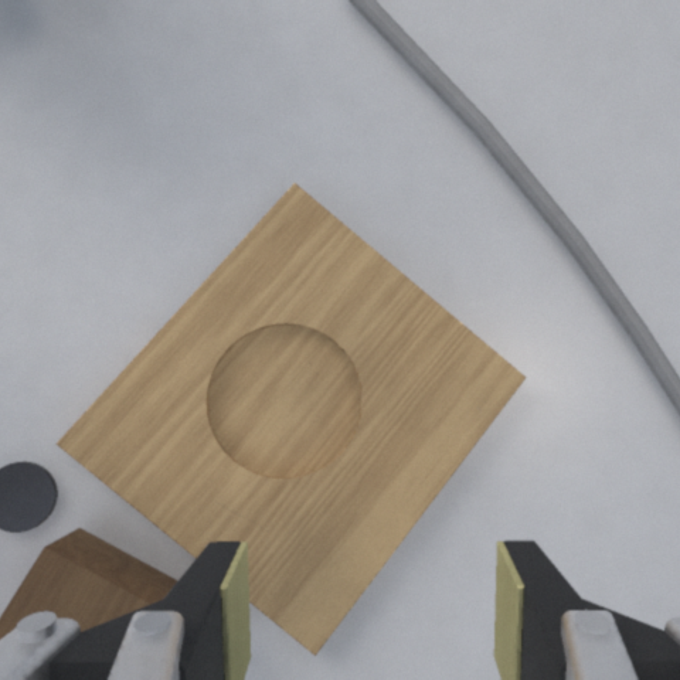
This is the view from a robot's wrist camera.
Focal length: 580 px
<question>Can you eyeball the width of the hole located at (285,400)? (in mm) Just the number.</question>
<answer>47</answer>
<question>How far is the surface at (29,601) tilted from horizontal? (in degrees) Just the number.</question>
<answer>0</answer>
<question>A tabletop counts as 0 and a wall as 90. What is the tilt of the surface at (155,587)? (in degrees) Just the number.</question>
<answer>90</answer>
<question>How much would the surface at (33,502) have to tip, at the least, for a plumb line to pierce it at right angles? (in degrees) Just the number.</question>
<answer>0</answer>
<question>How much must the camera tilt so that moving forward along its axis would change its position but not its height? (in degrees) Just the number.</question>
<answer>82</answer>
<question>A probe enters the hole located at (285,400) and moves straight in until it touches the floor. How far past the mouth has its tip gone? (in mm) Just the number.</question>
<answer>4</answer>
